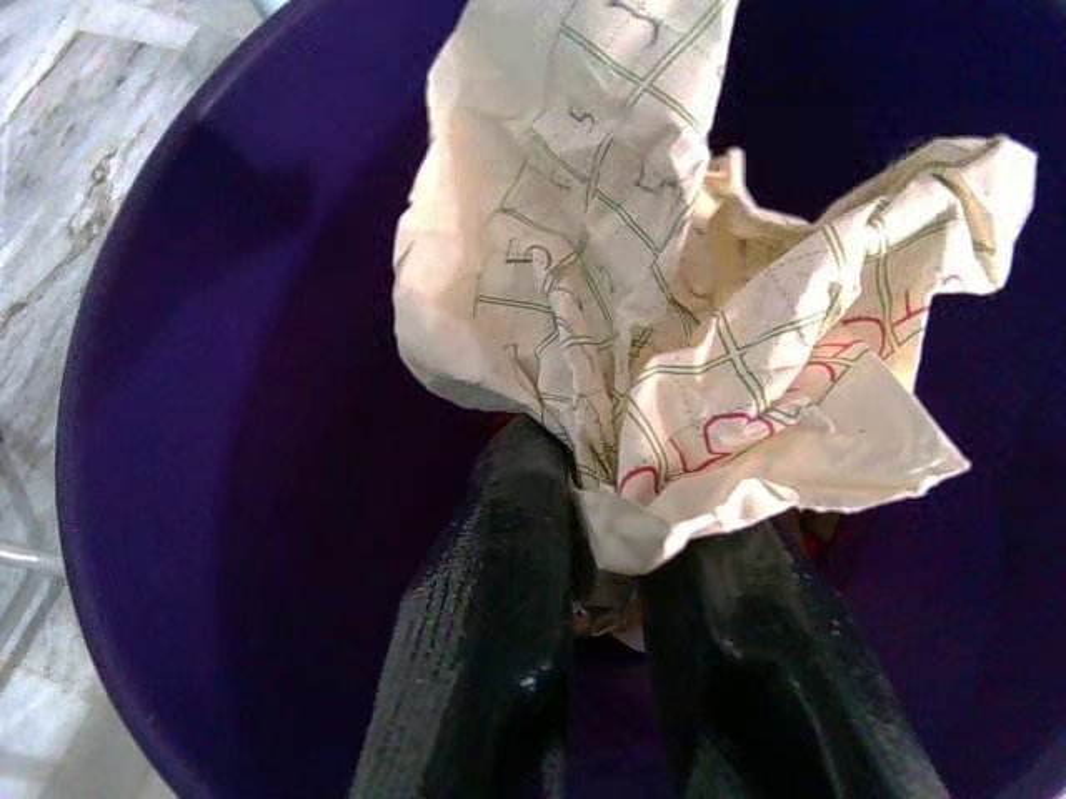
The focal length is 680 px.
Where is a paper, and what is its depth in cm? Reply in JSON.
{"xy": [717, 348], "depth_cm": 7.6}
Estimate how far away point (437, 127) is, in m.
0.114
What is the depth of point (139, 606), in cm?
18.4
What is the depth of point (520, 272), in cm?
10.7
